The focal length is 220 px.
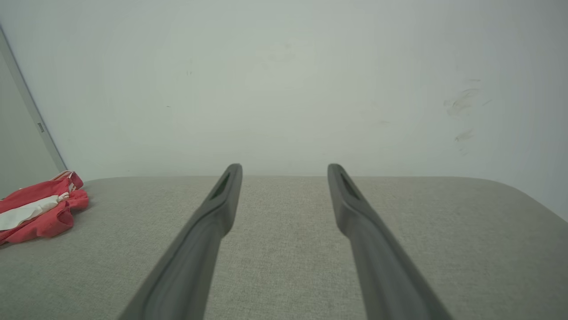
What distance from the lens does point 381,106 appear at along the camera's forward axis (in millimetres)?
570

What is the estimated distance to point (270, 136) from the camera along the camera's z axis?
662mm

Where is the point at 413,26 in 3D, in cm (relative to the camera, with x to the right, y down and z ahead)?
(30.4, -30.7, 49.0)

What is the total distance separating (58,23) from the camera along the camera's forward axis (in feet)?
2.146

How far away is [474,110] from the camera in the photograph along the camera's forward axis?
52.9 centimetres

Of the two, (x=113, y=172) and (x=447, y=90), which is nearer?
(x=447, y=90)

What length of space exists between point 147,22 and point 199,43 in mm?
174

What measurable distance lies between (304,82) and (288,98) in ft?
0.201

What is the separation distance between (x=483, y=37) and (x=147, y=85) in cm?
91.5

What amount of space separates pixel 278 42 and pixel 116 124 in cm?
64.6

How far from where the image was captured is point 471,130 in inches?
21.62

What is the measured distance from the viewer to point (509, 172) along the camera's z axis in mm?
571

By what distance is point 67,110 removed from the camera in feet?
2.559

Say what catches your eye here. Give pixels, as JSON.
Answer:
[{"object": "garment", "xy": [40, 206]}]

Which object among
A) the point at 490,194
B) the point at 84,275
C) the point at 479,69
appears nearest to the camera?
the point at 84,275

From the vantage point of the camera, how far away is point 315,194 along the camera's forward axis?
0.403 m

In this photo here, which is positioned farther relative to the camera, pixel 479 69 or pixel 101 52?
pixel 101 52

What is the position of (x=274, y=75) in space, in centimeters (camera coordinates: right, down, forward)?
(-2.4, -22.5, 59.3)
